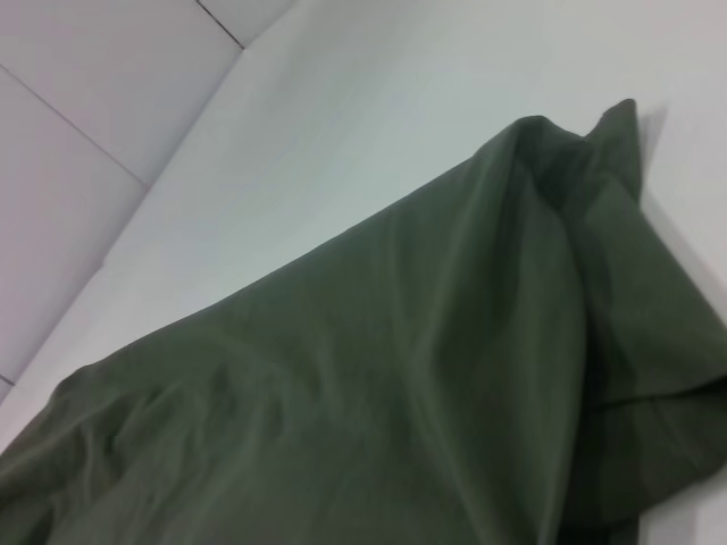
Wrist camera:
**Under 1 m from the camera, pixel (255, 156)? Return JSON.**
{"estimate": true}

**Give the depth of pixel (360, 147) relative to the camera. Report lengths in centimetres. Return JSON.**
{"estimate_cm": 57.0}

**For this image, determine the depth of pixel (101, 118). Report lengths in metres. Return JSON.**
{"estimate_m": 1.185}

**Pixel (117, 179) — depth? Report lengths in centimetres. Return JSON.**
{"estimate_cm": 118.0}

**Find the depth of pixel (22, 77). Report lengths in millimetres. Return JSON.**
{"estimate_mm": 1099}

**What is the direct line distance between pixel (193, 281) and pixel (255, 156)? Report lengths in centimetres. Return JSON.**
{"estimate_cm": 21.5}

